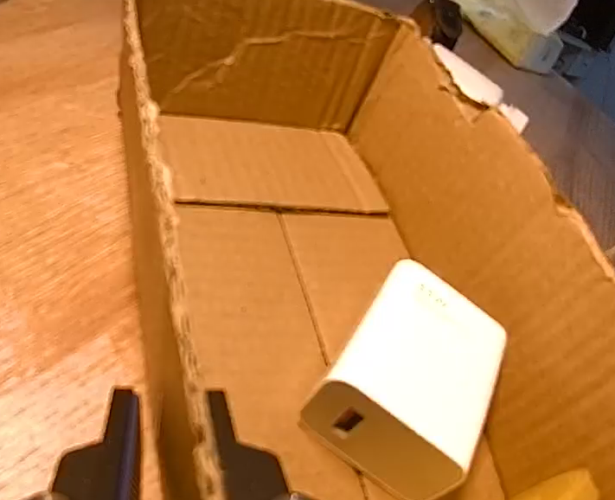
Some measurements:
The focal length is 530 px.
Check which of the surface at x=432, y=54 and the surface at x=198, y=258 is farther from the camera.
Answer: The surface at x=432, y=54
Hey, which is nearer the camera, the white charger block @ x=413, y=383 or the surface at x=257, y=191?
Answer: The white charger block @ x=413, y=383
